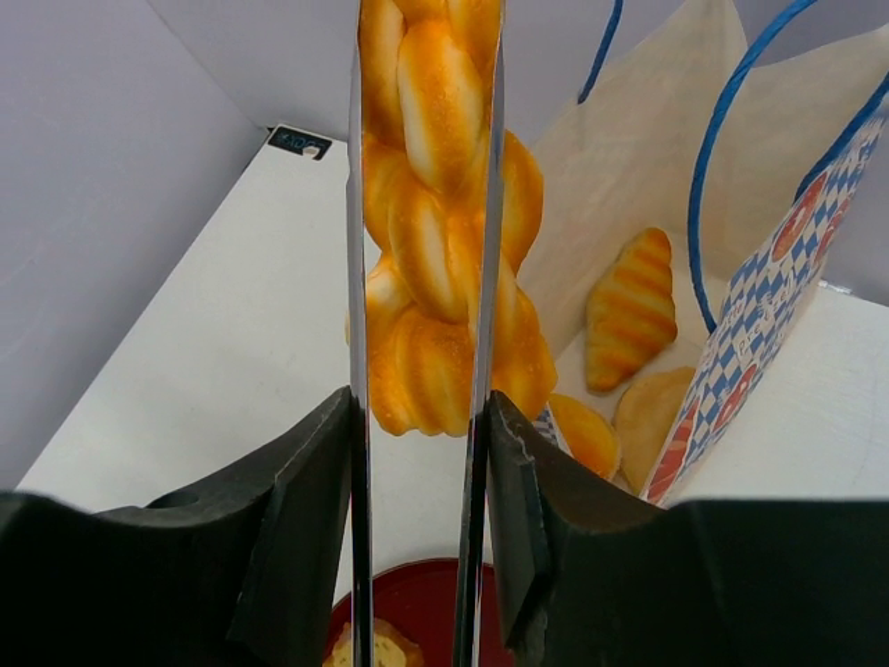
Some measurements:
(1) What's the grasp width for the fake bread loaf at column 631, row 309 (millimetres)?
Solution: Around 72 millimeters across.
(2) Along whichever side is longest, how long is the fake bread loaf at column 631, row 309 (millimetres)?
Solution: 122 millimeters, roughly.
(3) Report the depth value at the bag. (in millimetres)
Solution: It's 327 millimeters away.
